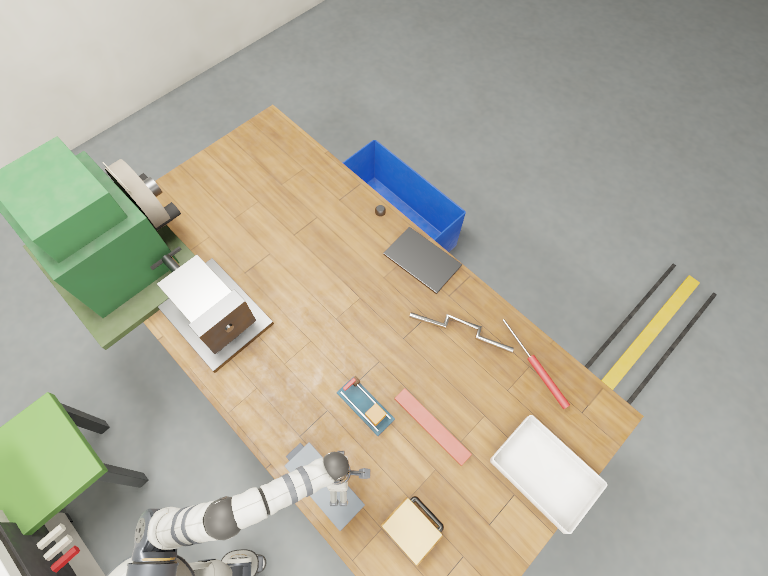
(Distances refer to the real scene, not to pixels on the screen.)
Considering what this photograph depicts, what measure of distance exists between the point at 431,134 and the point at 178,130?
5.484ft

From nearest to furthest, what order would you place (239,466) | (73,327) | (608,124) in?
(239,466) → (73,327) → (608,124)

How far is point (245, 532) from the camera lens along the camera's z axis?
2238mm

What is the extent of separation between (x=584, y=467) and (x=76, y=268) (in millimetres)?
1684

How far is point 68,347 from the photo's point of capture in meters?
2.603

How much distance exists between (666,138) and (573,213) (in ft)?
3.114

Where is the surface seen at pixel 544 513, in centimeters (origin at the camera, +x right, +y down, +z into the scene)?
(48.6, 68.2, 149.7)

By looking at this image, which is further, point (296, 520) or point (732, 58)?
point (732, 58)

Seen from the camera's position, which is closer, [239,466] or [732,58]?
[239,466]

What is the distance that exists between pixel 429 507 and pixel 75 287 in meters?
1.295

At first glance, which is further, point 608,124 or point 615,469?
point 608,124

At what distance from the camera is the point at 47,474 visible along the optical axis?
6.150ft

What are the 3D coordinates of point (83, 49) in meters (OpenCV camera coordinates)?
(-1.717, -1.363, 2.827)

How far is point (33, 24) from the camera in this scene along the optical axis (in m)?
2.570

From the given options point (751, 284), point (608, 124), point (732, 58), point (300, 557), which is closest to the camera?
point (300, 557)

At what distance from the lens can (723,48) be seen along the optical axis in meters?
3.704

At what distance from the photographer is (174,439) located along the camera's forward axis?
7.904 feet

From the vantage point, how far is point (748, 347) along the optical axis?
2668 millimetres

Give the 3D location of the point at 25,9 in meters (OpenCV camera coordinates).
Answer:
(-1.813, -1.409, 2.503)

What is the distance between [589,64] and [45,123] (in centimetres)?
363.3

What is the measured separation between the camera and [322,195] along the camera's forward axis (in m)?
2.020

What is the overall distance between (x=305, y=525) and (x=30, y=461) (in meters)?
1.138

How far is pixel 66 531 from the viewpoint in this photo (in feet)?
6.836
